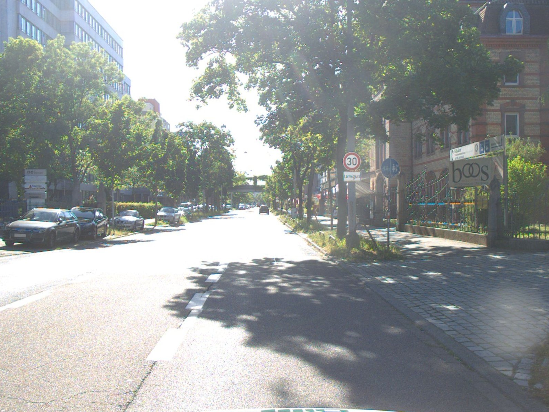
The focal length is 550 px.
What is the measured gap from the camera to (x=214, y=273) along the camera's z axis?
13076 millimetres

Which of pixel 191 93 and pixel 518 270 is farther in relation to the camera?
pixel 191 93

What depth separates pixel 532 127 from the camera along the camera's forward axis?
33.7m

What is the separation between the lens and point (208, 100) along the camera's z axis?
24.3 meters

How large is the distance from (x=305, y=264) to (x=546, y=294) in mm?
7176

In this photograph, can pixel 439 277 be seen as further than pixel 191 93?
No

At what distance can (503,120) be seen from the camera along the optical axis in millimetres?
33642

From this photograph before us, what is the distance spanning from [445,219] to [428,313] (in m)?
14.7

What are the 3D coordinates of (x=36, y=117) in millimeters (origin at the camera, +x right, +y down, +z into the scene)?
(-18724, -6623, 43578)

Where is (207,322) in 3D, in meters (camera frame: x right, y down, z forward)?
(-0.89, 1.48, 7.41)

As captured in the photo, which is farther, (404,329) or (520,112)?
(520,112)

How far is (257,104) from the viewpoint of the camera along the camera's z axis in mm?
23353

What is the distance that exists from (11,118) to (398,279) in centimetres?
3930

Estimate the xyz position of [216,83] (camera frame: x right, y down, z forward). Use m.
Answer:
(-2.56, -5.14, 24.49)

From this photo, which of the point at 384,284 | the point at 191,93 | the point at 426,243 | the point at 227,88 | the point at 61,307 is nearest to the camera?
the point at 61,307

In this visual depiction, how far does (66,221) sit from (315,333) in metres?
19.5

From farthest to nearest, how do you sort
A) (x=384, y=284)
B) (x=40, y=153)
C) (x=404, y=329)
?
(x=40, y=153) → (x=384, y=284) → (x=404, y=329)

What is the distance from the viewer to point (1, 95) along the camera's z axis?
42680mm

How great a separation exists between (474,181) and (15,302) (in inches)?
678

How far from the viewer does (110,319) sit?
781 cm

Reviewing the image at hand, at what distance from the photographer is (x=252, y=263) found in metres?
15.4

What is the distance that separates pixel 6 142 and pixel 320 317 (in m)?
41.0

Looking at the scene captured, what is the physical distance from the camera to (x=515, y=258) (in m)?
13.5
